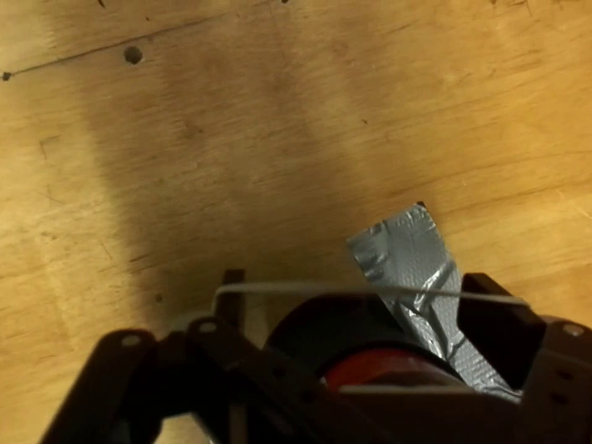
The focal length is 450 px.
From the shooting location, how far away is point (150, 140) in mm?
244

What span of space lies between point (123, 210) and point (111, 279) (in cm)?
3.8

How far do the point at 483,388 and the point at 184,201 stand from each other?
0.194 metres

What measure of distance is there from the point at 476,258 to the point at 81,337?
0.222m

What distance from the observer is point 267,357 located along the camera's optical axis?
0.095 meters

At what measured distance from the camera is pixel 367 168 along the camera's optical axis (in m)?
0.254

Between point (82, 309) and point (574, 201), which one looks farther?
point (574, 201)

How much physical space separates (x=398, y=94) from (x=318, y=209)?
78mm

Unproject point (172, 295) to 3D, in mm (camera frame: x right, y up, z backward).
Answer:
(-68, -40, -244)

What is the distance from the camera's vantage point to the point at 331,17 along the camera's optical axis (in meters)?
0.253

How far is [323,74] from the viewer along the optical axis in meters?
0.253

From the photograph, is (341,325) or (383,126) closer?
(341,325)

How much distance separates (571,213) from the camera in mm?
264

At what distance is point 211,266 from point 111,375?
6.00 inches

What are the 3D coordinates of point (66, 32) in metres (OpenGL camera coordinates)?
(-0.125, 0.103, -0.240)

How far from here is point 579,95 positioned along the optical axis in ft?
0.868

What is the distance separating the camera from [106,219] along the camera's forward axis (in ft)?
0.792

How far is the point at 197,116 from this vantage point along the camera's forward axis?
9.70 inches

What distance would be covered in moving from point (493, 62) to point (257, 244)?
0.545 ft

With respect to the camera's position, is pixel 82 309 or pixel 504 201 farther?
pixel 504 201

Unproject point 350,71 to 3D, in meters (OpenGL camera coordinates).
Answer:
(0.030, 0.083, -0.254)
